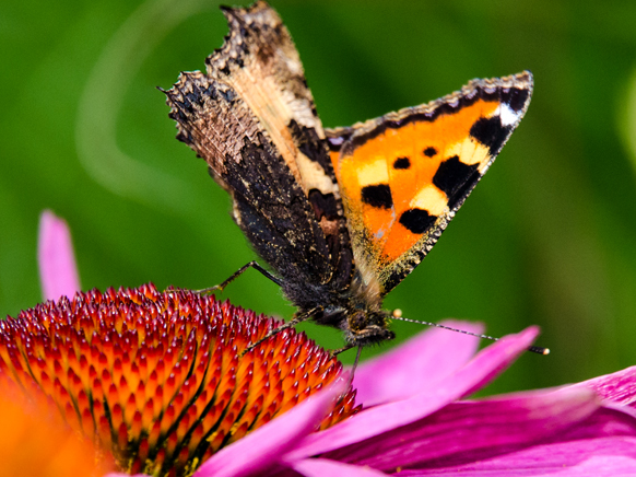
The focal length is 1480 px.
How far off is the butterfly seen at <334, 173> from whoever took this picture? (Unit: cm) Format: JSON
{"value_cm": 12.5}
